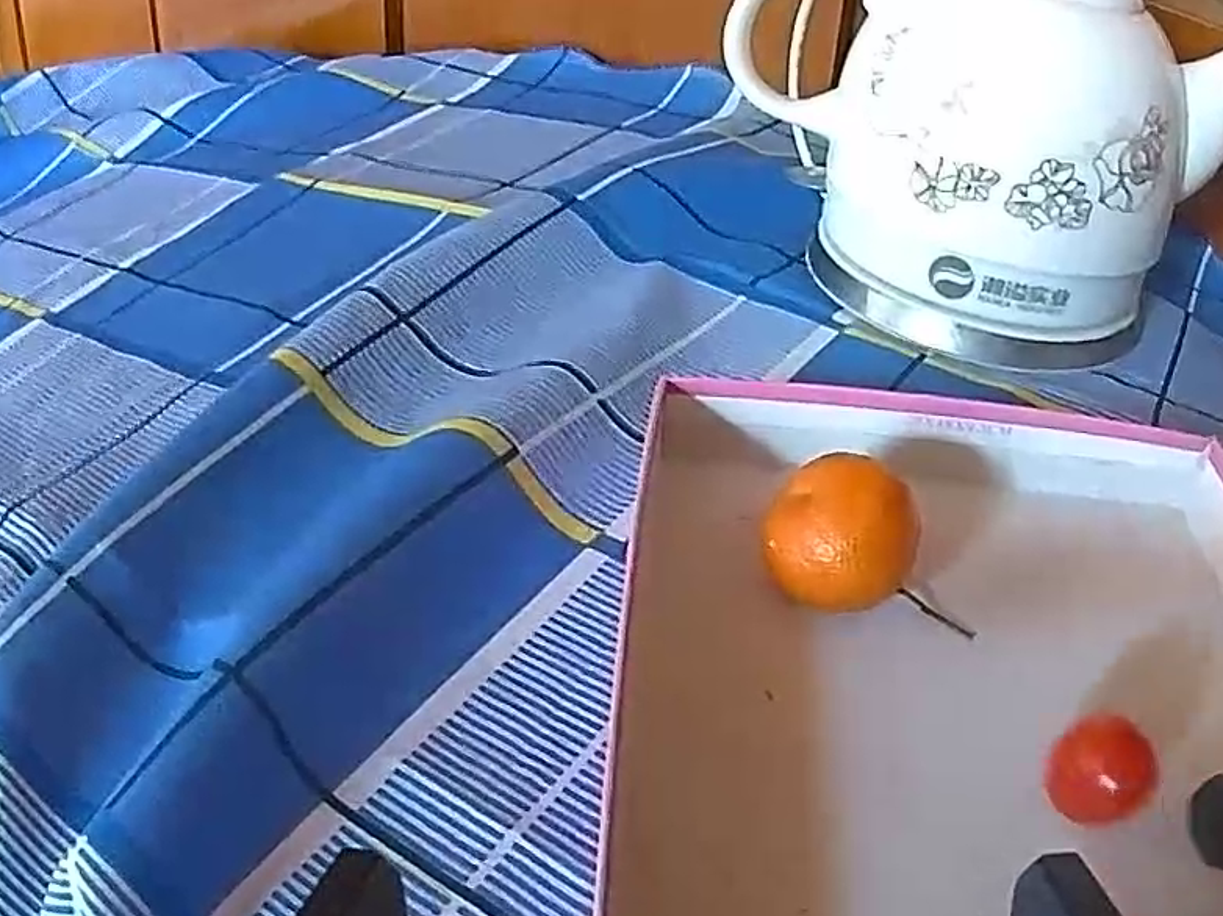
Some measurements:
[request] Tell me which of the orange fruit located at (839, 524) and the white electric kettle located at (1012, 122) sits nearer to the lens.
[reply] the orange fruit
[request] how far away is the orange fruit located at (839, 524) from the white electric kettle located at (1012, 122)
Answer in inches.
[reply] 7.3 in
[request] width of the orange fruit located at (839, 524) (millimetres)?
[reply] 40 mm
